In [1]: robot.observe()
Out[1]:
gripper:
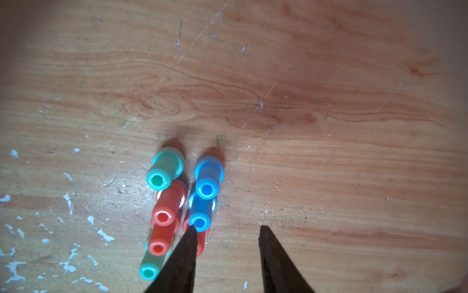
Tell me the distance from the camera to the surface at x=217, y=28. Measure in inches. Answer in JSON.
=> {"answer_in": 4.9}
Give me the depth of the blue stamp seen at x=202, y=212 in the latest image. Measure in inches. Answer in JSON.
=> {"answer_in": 4.9}
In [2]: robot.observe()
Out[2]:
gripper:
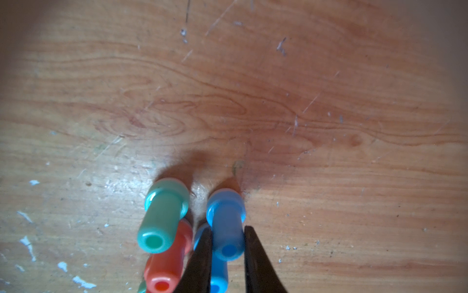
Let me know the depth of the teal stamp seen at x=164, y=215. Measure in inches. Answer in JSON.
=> {"answer_in": 3.3}
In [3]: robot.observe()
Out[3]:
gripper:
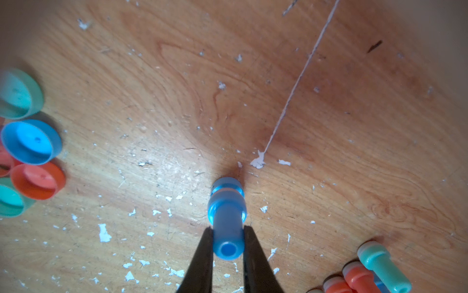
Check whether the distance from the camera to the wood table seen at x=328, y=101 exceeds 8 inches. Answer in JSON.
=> {"answer": false}
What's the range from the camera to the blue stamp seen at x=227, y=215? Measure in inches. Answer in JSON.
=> {"answer_in": 3.7}
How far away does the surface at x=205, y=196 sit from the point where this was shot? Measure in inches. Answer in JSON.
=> {"answer_in": 5.2}
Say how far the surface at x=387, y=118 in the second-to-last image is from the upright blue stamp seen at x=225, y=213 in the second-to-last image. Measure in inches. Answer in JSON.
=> {"answer_in": 4.8}
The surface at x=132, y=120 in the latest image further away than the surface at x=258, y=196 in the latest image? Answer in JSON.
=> {"answer": false}
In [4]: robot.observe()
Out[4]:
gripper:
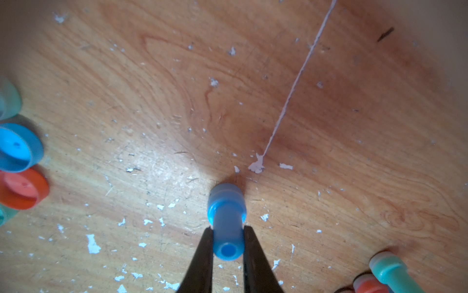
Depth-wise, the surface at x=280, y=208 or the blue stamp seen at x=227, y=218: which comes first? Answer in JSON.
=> {"answer": "blue stamp seen at x=227, y=218"}
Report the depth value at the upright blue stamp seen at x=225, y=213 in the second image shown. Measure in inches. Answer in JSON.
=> {"answer_in": 3.8}
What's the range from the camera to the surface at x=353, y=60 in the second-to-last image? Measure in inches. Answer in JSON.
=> {"answer_in": 4.1}
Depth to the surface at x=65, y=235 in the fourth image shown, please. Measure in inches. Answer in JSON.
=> {"answer_in": 4.9}
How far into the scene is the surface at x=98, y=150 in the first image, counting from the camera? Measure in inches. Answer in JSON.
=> {"answer_in": 5.6}
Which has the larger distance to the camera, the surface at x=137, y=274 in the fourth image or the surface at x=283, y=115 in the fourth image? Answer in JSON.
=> {"answer": "surface at x=137, y=274 in the fourth image"}
